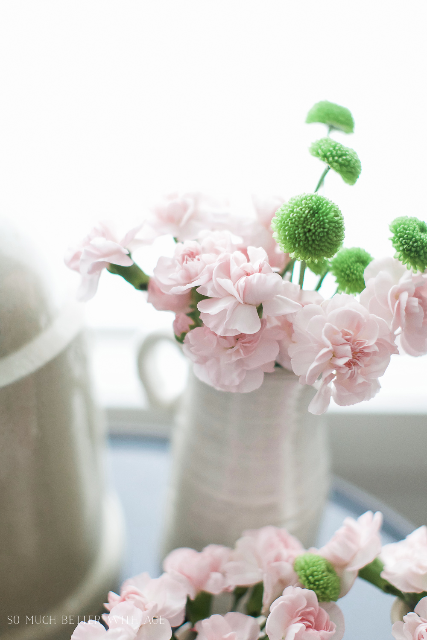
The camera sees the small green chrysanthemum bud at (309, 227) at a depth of 0.297 m.
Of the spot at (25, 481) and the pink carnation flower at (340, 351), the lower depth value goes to the pink carnation flower at (340, 351).
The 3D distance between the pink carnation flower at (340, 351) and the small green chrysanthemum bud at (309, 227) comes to 0.054 m.
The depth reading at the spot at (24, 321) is 0.355 m.
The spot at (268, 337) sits 0.309 m from the camera.
